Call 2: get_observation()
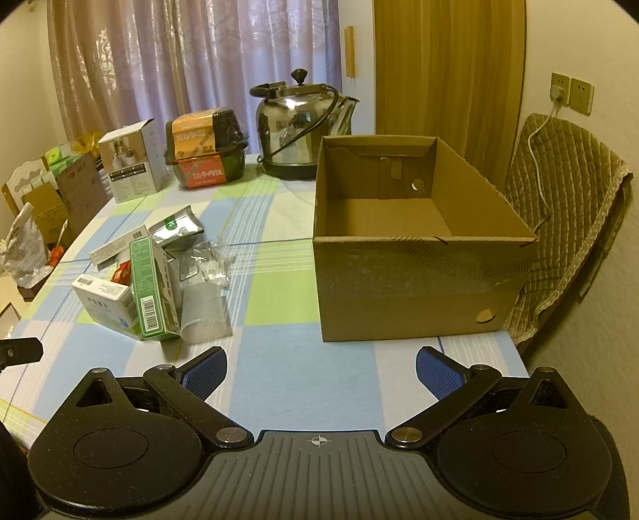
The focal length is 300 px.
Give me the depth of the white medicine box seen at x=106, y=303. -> 29.7 cm.
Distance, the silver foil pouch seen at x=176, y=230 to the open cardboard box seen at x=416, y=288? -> 35.5 cm.
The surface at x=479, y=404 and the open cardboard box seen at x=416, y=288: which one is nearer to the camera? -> The surface at x=479, y=404.
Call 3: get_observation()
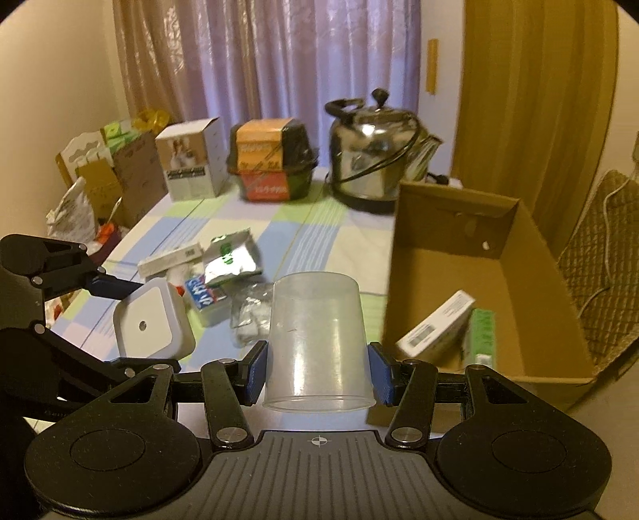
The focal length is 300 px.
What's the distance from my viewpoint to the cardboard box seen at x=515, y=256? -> 41.1 cm.
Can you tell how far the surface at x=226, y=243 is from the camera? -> 46.8 cm.
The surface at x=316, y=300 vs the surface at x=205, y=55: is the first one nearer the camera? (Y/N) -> Y.
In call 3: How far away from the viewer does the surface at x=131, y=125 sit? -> 121.4 cm.
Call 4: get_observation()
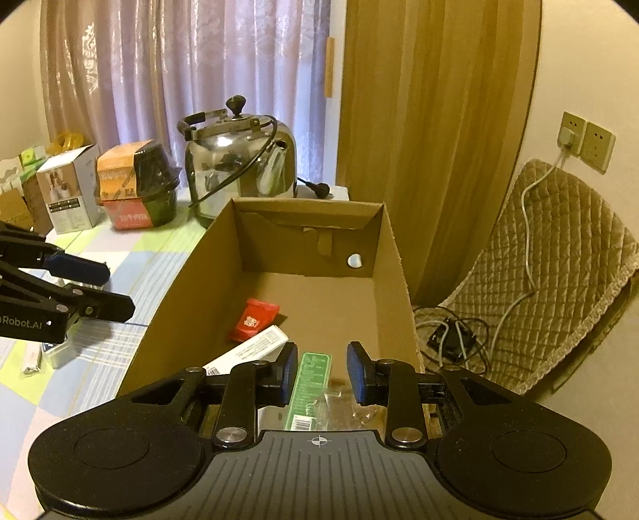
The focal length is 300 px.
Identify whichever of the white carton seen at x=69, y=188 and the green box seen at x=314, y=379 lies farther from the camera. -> The white carton.
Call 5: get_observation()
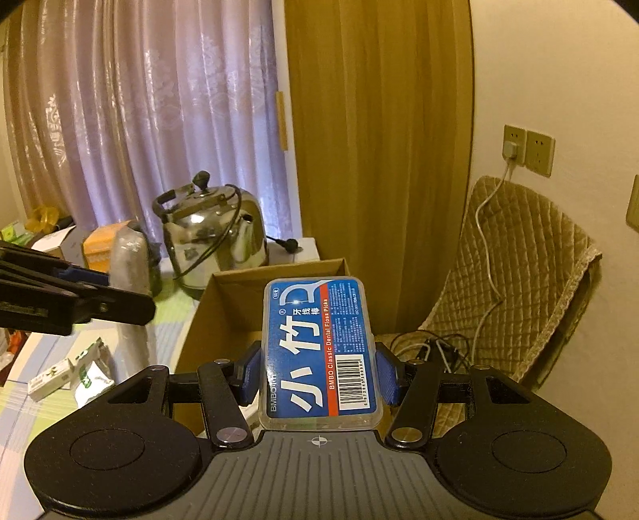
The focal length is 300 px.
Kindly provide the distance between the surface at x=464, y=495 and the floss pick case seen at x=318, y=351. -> 8.9 cm.
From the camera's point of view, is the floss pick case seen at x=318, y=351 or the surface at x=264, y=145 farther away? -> The surface at x=264, y=145.
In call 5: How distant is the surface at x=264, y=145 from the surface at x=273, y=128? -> 10.2 cm.
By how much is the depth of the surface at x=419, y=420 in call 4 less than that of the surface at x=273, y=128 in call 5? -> 131.8 cm.
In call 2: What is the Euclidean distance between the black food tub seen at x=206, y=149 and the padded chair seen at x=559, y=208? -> 87.0 cm.
